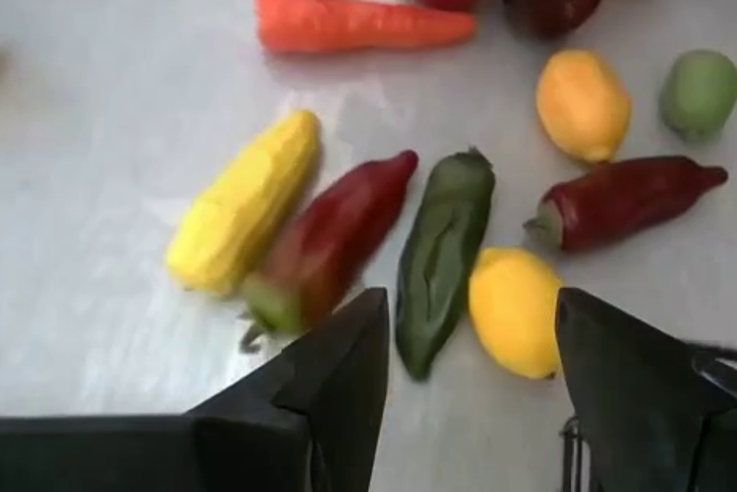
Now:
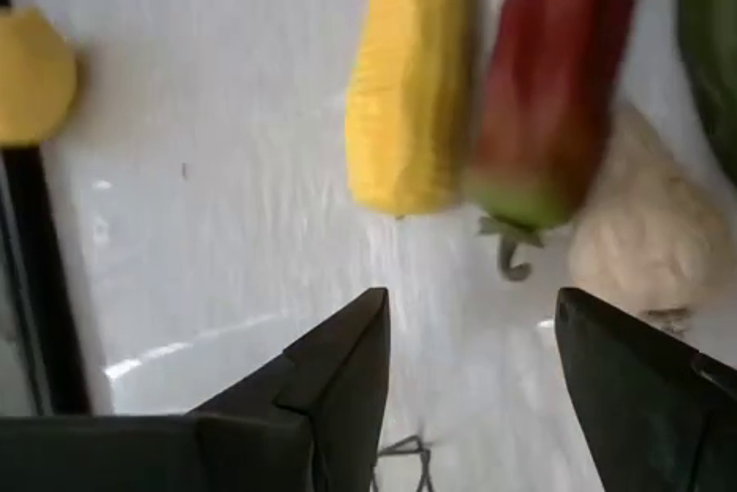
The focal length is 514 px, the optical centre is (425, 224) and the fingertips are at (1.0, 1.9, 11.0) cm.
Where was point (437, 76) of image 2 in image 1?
[261, 215]
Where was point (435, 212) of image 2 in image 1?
[215, 294]
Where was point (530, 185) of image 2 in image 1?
[285, 301]
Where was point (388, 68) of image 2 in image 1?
[233, 196]
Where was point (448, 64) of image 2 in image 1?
[271, 211]
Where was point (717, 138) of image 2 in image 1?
[398, 321]
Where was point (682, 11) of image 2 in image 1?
[407, 244]
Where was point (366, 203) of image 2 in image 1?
[172, 268]
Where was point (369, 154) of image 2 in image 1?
[193, 238]
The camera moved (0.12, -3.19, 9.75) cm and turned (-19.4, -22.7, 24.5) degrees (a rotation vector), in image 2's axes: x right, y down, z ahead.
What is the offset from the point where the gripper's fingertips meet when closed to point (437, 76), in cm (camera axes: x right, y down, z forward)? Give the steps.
In image 1: (261, 215)
Lens distortion: small
Corrected for the turn = (261, 215) rotated by (19.4, 22.7, -24.5) degrees = (436, 68)
Parallax in y = 68 − 76 = -8 px, too small to triangulate
Depth ≈ 17.2 cm
Right of the camera = (x − centre x) × depth ÷ focal length = (437 − 425) × 17.2 ÷ 514 = 0.4 cm
Down from the camera = (y − centre y) × depth ÷ focal length = (76 − 224) × 17.2 ÷ 514 = -5.0 cm
Offset = (right, down, depth) − fingertips = (0.4, -5.0, 17.2) − (1.0, 1.9, 11.0) = (-0.6, -6.9, 6.2) cm
Would the fingertips close on that exact spot? no
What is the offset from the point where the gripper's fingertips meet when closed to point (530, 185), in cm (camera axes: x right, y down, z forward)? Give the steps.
In image 1: (285, 301)
Lens distortion: small
Corrected for the turn = (285, 301) rotated by (19.4, 22.7, -24.5) degrees = (495, 135)
Parallax in y = 135 − 185 = -50 px
Pixels from centre = 135 − 224 = -89 px
Depth = (focal length × move down − pixels from centre × move ahead) ÷ parallax = (514 × (-3.19) − (-89) × 9.75) ÷ (-50) = (-1639.66 − (-867.75)) ÷ (-50) = -771.91 ÷ (-50) = 15.4 cm
Right of the camera = (x − centre x) × depth ÷ focal length = (530 − 425) × 15.4 ÷ 514 = 3.1 cm
Down from the camera = (y − centre y) × depth ÷ focal length = (185 − 224) × 15.4 ÷ 514 = -1.2 cm
Offset = (right, down, depth) − fingertips = (3.1, -1.2, 15.4) − (1.0, 1.9, 11.0) = (2.1, -3.1, 4.4) cm
Would the fingertips close on that exact spot? no
